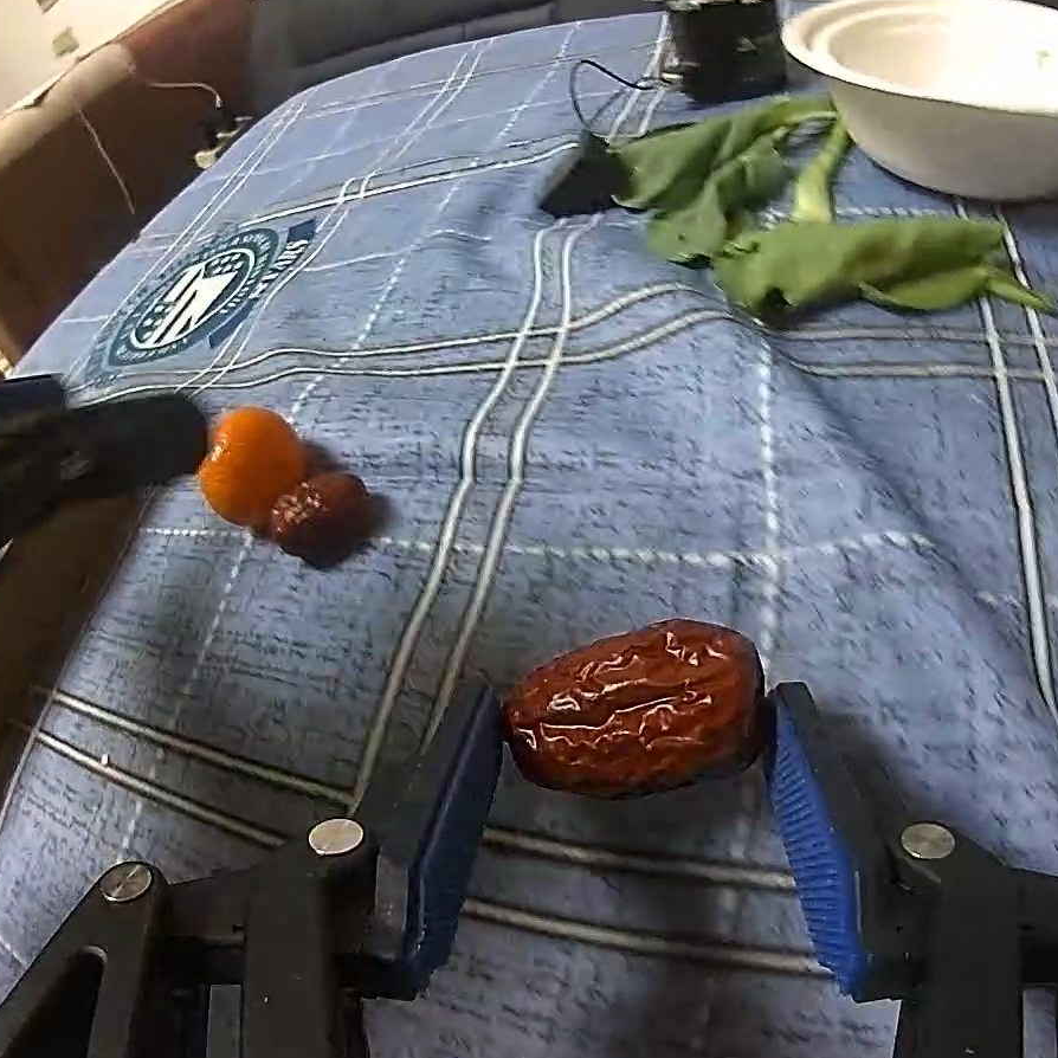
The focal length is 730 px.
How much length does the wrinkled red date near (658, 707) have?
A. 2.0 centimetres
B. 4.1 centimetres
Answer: B.
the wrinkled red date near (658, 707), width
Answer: 2.6 centimetres.
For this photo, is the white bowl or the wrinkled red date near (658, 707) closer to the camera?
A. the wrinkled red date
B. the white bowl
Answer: A.
